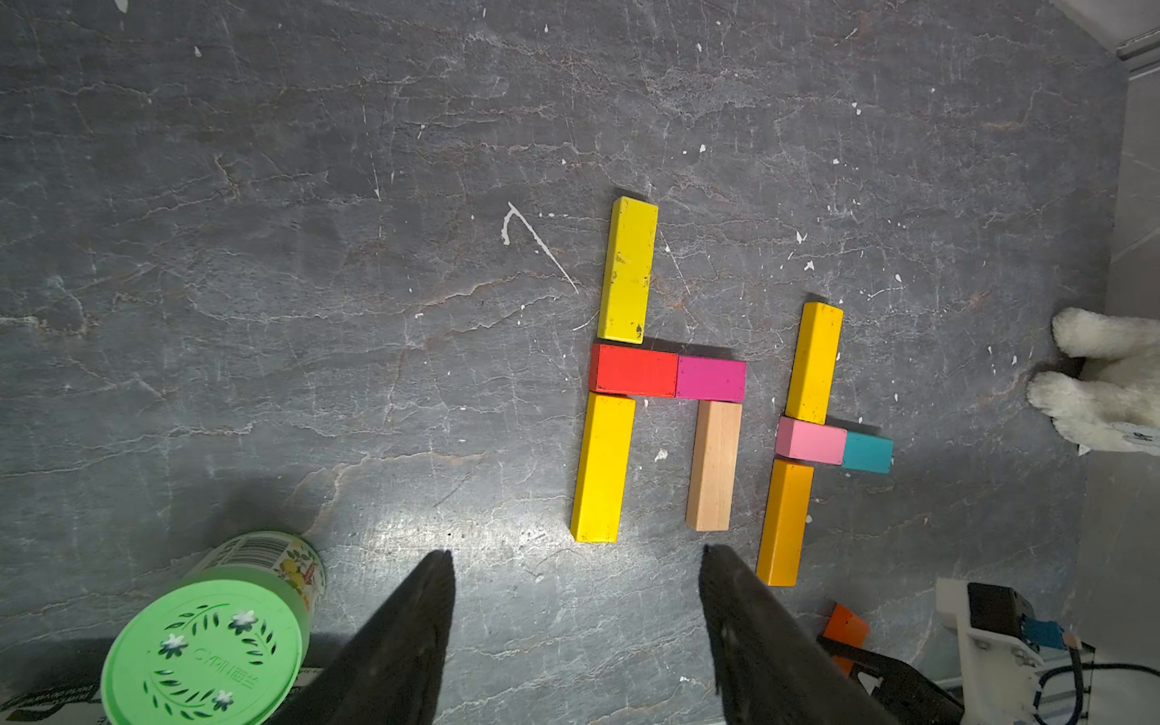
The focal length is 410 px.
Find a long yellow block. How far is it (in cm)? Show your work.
Pixel: (602, 474)
Opposite edges: (579, 466), (626, 472)
Apparent size = sqrt((626 - 579)^2 + (472 - 466)^2) = 47 px
Real size: about 3.2 cm
Distance from the camera = focal length * real size / apparent size = 410 * 3.2 / 47 = 27.9 cm
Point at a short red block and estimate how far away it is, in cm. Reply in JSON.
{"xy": [630, 371], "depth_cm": 26.9}
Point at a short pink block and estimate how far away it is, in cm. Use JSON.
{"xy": [807, 441], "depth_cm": 32.4}
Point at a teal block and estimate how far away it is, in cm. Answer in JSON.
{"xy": [867, 451], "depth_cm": 34.7}
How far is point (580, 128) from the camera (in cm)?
27.1
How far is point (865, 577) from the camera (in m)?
0.37
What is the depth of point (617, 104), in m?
0.28
